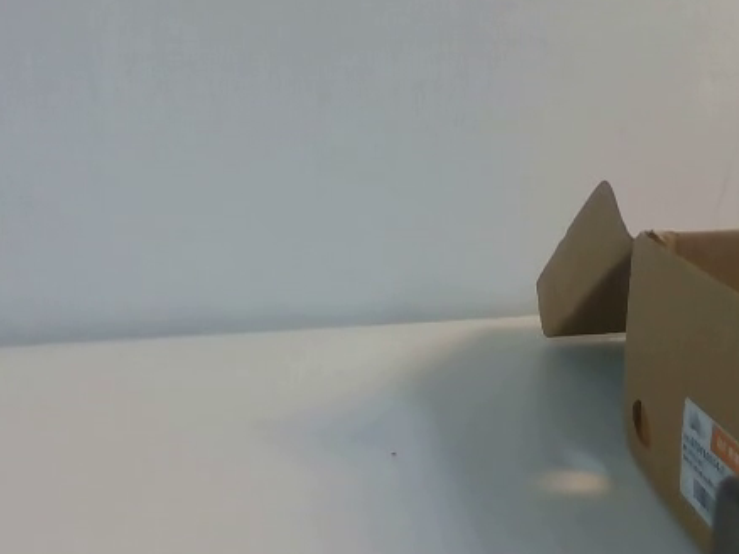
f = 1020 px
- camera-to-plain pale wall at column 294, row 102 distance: 71.9cm
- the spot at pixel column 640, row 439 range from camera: 56.7cm
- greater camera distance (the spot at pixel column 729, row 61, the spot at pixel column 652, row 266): The spot at pixel column 729, row 61
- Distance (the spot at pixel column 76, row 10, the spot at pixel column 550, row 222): 36.2cm
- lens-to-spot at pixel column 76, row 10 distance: 67.8cm
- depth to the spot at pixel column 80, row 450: 64.7cm
